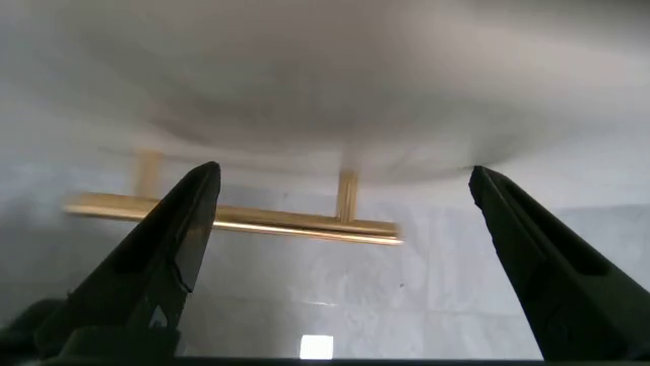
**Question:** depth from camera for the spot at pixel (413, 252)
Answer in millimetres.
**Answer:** 552 millimetres.

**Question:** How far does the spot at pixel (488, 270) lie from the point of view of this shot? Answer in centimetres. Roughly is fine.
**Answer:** 56 centimetres.

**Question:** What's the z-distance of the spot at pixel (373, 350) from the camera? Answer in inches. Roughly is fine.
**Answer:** 21 inches.

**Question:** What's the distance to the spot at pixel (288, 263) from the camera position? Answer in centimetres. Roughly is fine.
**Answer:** 53 centimetres.

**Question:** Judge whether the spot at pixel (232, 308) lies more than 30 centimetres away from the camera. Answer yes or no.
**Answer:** Yes.

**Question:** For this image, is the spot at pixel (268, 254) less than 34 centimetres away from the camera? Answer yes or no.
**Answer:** No.

